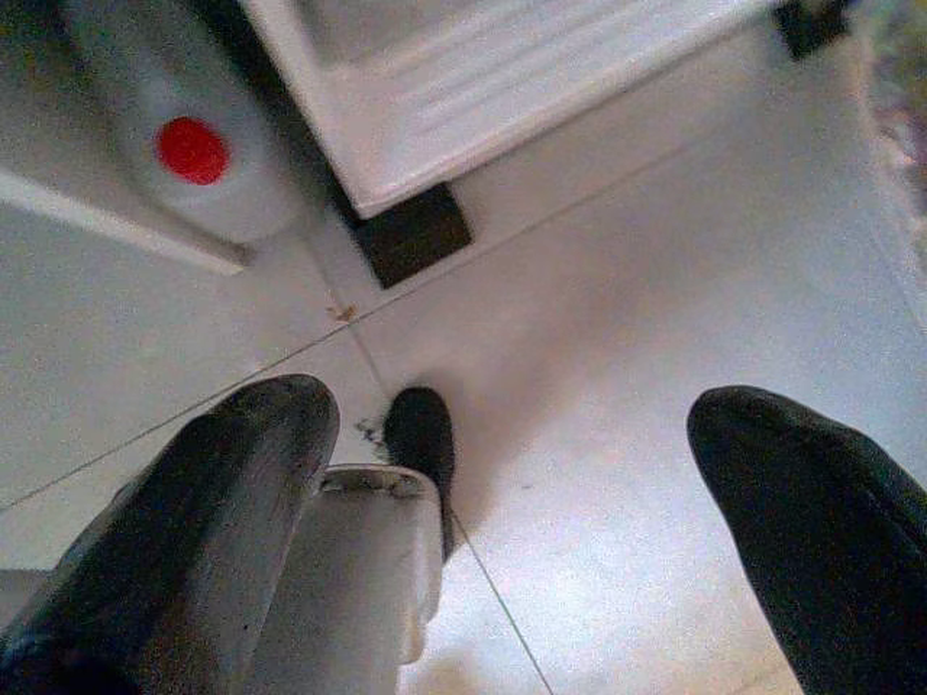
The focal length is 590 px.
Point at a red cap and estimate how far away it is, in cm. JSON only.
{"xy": [197, 145], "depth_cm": 37.8}
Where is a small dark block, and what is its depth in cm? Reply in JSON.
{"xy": [414, 230], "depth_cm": 58.1}
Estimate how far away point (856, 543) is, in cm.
6.5
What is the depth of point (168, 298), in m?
0.62
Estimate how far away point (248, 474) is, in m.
0.07
